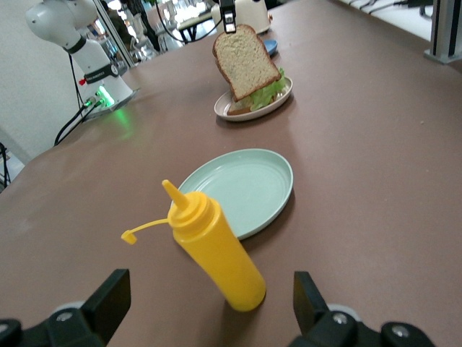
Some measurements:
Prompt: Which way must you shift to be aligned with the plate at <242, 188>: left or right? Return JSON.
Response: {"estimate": "right"}

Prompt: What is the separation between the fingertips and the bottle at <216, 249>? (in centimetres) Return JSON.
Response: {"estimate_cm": 6.9}

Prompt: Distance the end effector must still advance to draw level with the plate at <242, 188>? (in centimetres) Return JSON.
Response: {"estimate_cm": 28.8}

